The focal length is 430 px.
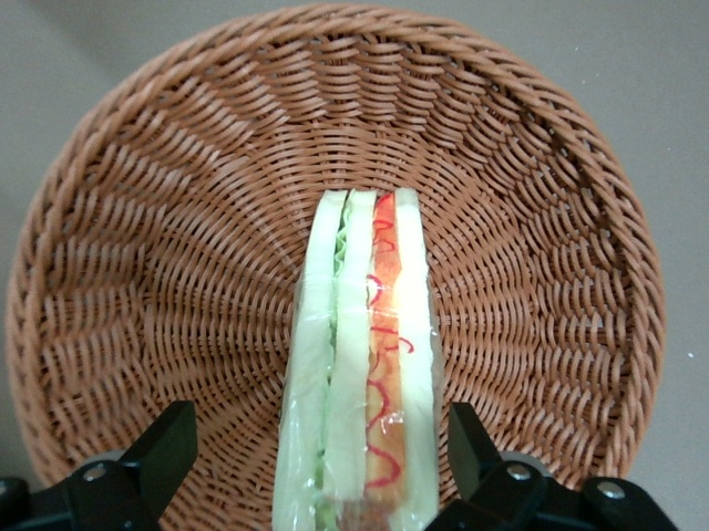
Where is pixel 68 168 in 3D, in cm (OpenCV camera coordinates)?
(-12.3, -4.4, 18.2)

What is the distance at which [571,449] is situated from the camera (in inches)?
8.38

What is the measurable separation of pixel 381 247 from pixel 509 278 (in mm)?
91

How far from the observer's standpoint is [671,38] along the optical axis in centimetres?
24.5

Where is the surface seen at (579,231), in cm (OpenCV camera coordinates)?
(10.9, -1.9, 20.9)

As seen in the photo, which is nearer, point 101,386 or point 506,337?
point 101,386

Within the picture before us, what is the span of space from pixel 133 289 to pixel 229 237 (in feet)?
0.188

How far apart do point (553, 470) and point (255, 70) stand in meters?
0.243

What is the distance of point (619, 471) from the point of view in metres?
0.198

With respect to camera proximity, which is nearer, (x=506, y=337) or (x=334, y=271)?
(x=334, y=271)

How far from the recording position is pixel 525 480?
10.0cm

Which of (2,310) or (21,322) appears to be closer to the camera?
(21,322)

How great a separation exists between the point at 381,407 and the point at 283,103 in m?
0.154

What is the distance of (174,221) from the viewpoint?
0.226m

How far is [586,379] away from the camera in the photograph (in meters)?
0.216

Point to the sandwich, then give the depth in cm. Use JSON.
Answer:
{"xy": [366, 365], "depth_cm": 14.6}

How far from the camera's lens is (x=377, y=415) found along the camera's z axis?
0.137 m

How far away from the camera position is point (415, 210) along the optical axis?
7.76 inches
